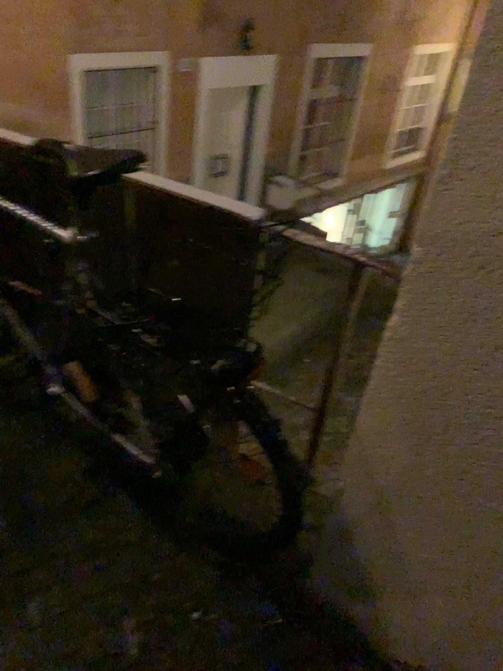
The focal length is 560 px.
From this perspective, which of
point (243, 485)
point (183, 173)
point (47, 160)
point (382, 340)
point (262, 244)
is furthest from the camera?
point (243, 485)

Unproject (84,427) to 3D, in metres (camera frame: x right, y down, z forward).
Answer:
(-0.56, 0.33, 1.86)

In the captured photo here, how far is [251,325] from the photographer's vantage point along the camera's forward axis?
1.20m

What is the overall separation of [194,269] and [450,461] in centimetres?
80

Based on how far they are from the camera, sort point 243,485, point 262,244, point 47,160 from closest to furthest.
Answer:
1. point 262,244
2. point 47,160
3. point 243,485

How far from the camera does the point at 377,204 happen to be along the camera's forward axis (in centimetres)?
87

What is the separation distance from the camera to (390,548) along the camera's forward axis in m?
1.21

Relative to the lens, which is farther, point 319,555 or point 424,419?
point 319,555

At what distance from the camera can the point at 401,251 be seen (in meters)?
0.96

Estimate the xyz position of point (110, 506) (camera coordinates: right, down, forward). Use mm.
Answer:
(-412, 520, 1633)

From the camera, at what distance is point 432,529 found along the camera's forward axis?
43.4 inches

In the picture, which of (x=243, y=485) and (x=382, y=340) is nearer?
(x=382, y=340)

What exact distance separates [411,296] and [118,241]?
915mm

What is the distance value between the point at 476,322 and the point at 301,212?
47cm

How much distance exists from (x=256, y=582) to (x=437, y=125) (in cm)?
122

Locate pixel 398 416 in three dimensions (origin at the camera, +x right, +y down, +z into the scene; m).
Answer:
(0.28, 0.17, 1.04)

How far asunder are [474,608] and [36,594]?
1.02 metres

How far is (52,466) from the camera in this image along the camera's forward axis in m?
1.72

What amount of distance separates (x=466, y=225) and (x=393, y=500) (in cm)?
59

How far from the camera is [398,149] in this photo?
0.84m

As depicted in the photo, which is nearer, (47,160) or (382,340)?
(382,340)

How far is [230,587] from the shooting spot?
4.82 feet

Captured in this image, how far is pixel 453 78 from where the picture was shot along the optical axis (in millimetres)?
740
